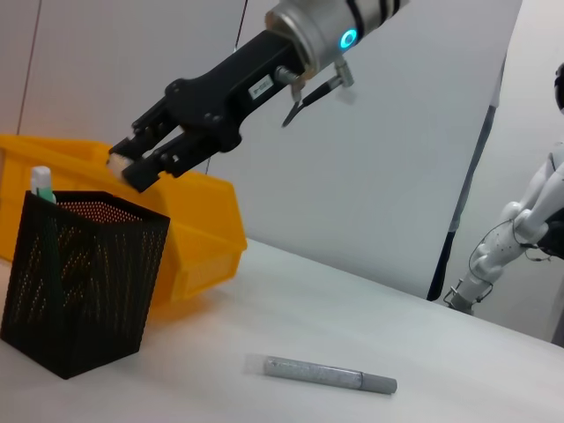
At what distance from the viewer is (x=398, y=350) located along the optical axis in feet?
1.832

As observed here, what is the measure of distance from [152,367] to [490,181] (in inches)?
87.10

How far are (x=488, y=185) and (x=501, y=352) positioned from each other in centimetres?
185.9

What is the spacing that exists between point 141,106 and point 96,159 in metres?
0.120

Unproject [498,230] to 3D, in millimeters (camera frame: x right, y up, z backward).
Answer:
(768, -59, -1873)

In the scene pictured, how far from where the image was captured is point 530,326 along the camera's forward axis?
2.253m

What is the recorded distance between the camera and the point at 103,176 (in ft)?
1.518

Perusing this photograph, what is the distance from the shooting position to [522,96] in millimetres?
2273

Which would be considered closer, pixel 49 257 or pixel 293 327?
pixel 49 257

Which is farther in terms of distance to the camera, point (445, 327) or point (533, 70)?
point (533, 70)

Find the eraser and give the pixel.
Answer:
(118, 160)

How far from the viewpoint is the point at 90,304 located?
1.156ft

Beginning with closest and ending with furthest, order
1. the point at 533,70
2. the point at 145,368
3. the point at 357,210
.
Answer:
the point at 145,368 → the point at 357,210 → the point at 533,70

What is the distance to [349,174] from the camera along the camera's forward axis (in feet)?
2.761

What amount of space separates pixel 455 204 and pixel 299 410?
19.96 inches

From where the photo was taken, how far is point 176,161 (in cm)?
41.1

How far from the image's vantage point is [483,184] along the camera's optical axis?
235.7 cm

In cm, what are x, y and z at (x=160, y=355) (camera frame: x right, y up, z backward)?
(-9.0, -11.1, -42.0)
